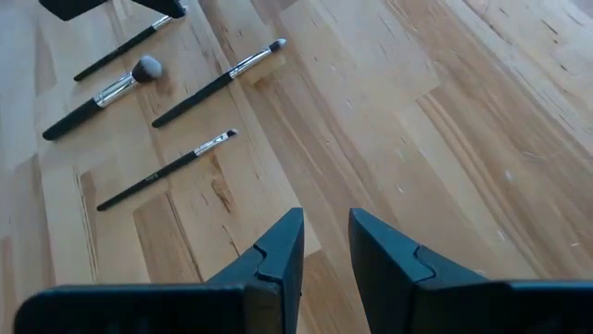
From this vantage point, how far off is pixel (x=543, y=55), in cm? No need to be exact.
19 centimeters
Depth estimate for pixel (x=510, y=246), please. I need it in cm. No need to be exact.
17 centimeters
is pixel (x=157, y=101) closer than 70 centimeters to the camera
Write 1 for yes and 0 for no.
1
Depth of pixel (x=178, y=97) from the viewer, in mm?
269 millimeters
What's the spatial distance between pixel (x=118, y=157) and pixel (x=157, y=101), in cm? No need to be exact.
6 centimeters
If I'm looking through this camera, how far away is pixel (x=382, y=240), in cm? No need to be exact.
8 centimeters
